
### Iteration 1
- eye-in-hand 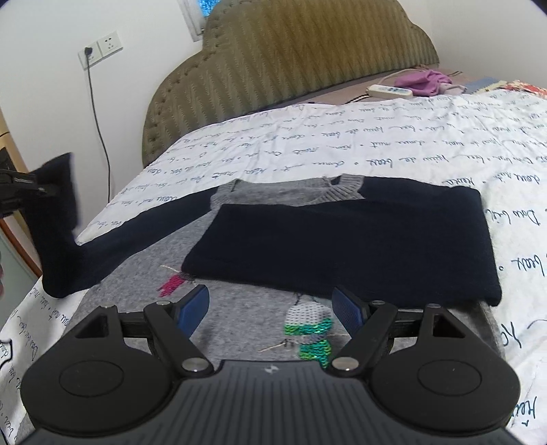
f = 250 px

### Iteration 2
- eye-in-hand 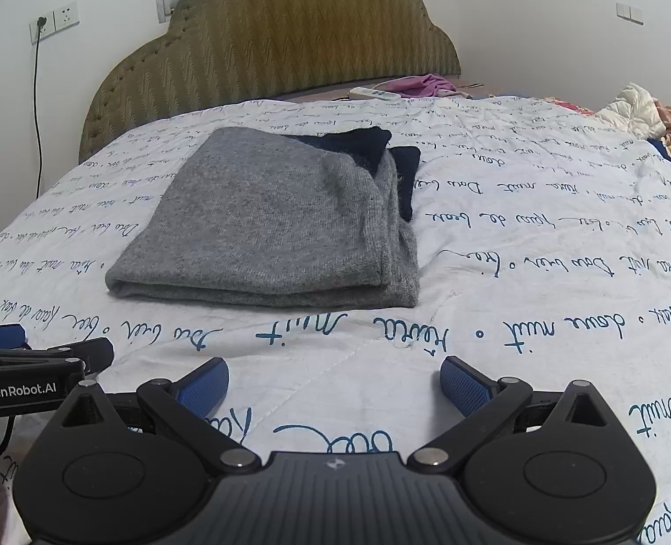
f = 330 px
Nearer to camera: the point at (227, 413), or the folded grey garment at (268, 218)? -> the point at (227, 413)
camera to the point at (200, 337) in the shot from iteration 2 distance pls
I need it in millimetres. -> The depth is 160 millimetres.
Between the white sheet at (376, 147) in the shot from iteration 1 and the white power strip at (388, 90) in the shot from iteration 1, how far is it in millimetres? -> Approximately 582 millimetres.
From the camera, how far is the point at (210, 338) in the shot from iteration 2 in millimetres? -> It's 160 millimetres away.
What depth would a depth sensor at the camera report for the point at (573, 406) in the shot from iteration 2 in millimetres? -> Estimated at 67 millimetres.
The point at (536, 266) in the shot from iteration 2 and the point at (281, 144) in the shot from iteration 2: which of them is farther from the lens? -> I think the point at (281, 144) in the shot from iteration 2.
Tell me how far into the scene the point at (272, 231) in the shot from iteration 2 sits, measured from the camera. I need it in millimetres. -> Roughly 225 millimetres.
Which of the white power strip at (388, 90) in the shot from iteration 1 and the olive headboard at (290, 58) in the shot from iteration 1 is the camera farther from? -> The olive headboard is deeper.
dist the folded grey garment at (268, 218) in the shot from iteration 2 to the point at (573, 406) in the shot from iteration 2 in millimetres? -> I'd say 216 millimetres.
